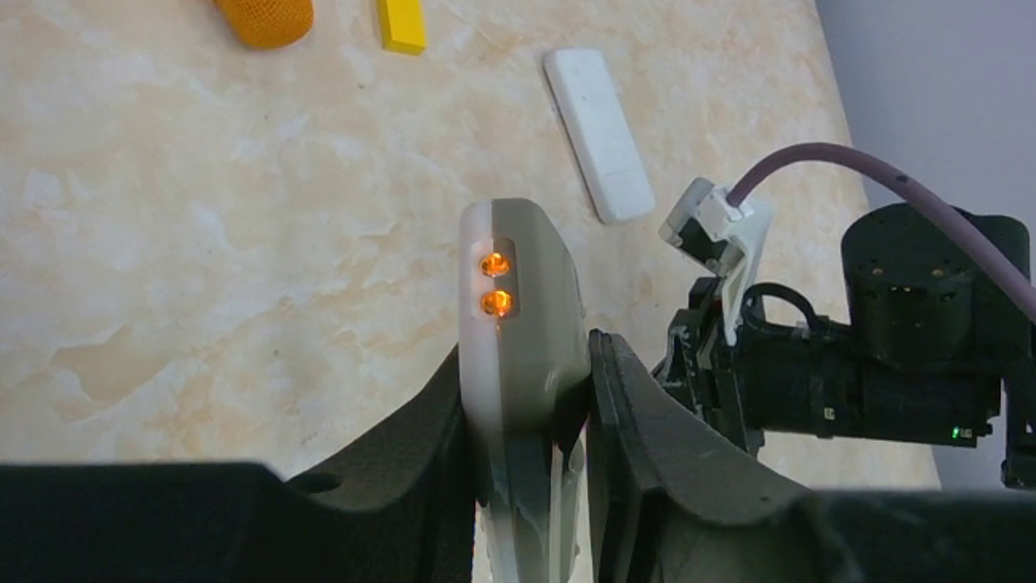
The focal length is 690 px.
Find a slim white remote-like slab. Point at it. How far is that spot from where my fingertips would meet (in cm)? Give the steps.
Where the fingertips would meet: pixel (544, 351), depth ≈ 14.9 cm
Slim white remote-like slab: pixel (574, 64), depth ≈ 51.0 cm
Forward = object depth - fingertip depth = 51.0 - 14.9 = 36.1 cm
Right of the fingertips ≈ 2.2 cm
Down from the fingertips ≈ -16.4 cm
Total distance = sqrt(forward^2 + right^2 + down^2) = sqrt(36.1^2 + 2.2^2 + (-16.4)^2) = 39.7 cm
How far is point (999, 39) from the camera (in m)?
0.775
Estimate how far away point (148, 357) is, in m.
0.299
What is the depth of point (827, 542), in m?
0.036
